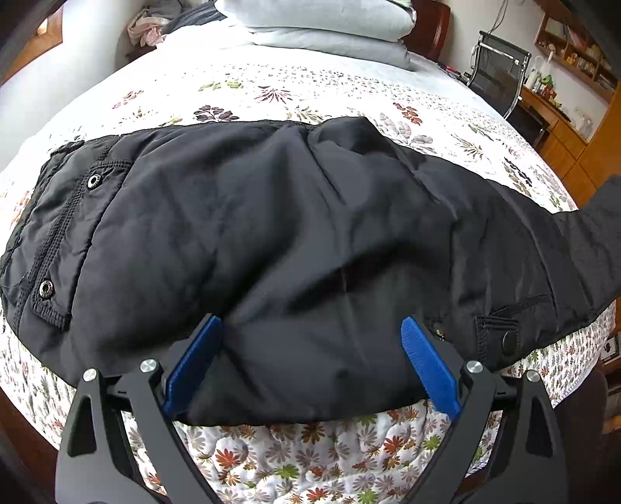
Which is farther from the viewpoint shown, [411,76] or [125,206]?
[411,76]

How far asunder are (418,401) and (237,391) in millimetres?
110

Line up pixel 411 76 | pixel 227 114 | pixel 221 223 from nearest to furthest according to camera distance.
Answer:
pixel 221 223, pixel 227 114, pixel 411 76

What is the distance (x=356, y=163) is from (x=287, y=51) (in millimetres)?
786

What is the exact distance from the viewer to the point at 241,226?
0.402 feet

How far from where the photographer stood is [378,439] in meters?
0.110

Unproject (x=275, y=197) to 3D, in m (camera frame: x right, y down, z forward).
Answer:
(-0.021, -0.034, 0.134)

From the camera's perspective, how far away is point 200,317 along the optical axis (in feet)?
0.348

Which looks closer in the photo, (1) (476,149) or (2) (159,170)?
(2) (159,170)

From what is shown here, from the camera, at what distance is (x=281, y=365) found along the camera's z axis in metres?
0.103

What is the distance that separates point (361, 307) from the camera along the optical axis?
0.389 ft

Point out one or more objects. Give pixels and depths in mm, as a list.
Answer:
- bed (272, 89): 363 mm

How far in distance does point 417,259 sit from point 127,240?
163 mm

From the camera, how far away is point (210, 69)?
0.416 meters

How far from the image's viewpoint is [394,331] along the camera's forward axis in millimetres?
115

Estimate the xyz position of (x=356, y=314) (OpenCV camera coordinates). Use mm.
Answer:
(22, 30, 117)

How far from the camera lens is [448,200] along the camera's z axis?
162mm

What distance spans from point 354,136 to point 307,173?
7.7cm
